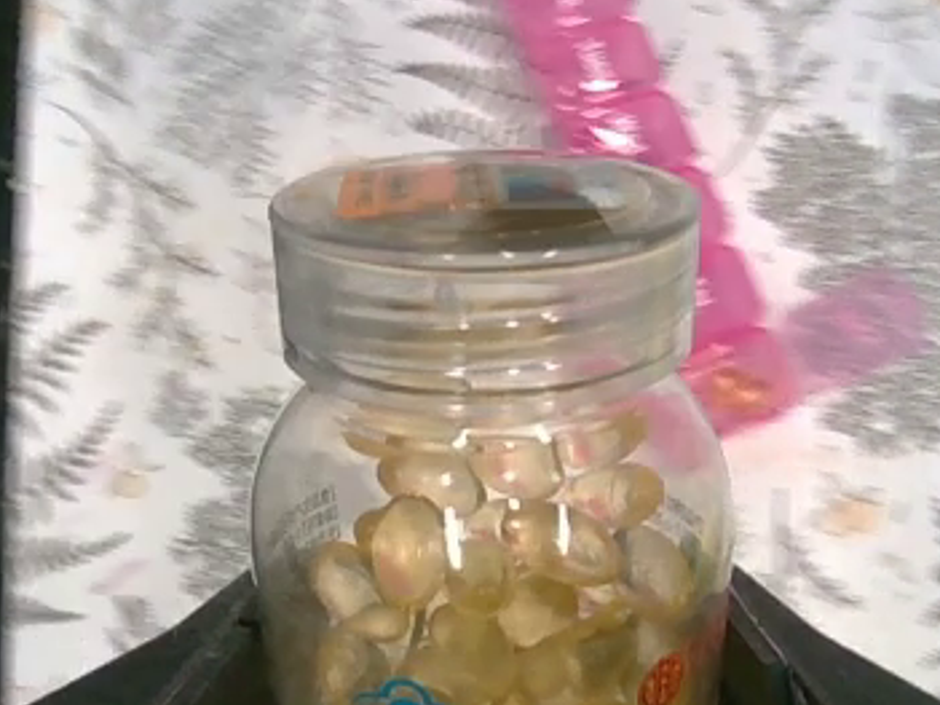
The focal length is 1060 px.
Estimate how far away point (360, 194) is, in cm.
9.3
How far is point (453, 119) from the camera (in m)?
0.365
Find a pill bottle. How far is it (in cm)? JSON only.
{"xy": [494, 532], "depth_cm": 9.0}
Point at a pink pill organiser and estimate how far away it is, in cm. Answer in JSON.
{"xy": [590, 54], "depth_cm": 34.5}
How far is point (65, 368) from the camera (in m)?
0.344
